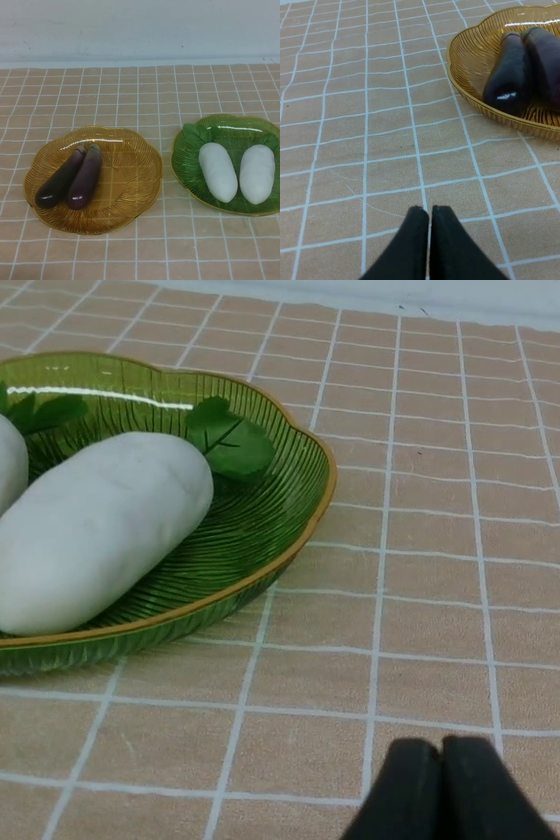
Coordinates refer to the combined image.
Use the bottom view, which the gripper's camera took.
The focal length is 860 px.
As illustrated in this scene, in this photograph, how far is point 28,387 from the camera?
18.92 inches

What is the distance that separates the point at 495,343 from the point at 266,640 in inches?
16.31

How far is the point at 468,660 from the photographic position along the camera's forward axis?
0.356m

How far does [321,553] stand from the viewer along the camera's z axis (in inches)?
16.53

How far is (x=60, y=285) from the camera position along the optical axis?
0.731 metres

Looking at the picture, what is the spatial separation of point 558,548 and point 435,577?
74 millimetres

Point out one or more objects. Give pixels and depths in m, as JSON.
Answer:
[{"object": "radishes", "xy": [20, 513], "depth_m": 0.354}, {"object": "green plate", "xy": [241, 533], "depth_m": 0.415}]

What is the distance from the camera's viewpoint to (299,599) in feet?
1.278

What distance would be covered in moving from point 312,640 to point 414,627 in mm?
46

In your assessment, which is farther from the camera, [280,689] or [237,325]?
[237,325]

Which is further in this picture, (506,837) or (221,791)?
(221,791)

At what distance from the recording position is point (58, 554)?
1.116ft

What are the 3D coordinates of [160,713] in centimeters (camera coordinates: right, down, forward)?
(-4.4, 5.7, 33.0)

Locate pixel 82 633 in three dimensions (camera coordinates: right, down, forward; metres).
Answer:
(-0.066, 0.025, 0.310)

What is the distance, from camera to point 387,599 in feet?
1.282

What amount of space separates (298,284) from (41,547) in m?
0.479

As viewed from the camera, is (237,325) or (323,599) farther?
(237,325)

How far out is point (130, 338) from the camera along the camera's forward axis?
64.5 cm
